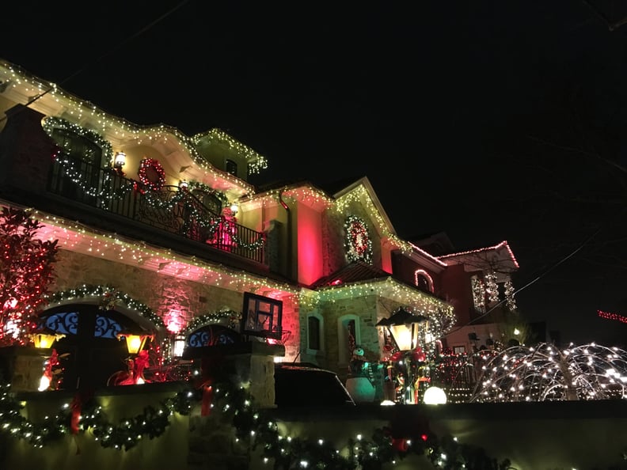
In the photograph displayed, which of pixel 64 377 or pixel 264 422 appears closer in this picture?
pixel 264 422

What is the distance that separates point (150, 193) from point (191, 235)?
162cm

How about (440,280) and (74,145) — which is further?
(440,280)

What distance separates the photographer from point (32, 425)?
22.1 ft

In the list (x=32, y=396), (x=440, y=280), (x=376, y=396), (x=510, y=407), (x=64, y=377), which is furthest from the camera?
(x=440, y=280)

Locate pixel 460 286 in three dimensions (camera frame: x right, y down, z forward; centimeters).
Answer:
(875, 304, 2812)

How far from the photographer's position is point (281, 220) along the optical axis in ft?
55.0

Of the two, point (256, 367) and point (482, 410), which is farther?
point (256, 367)

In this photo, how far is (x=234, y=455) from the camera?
5.16 meters

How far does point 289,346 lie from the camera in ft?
49.2

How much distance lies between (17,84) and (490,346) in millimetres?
17829

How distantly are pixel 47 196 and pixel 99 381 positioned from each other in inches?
167

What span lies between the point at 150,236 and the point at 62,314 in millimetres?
2716

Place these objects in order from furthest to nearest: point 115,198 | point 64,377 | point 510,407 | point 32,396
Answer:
point 115,198 → point 64,377 → point 32,396 → point 510,407

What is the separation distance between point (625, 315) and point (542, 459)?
5338 cm

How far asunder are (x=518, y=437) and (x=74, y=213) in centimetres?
985

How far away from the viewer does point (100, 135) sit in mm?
12844

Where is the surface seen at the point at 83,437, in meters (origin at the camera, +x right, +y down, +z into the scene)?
(-3.18, 2.79, 6.52)

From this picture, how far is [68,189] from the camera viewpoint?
37.0ft

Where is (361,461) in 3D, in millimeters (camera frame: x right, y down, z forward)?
(444, 2102, 4375)

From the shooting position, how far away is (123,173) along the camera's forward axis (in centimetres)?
1297

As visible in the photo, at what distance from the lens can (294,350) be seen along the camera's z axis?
14992mm

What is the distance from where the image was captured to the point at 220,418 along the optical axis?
5.27m
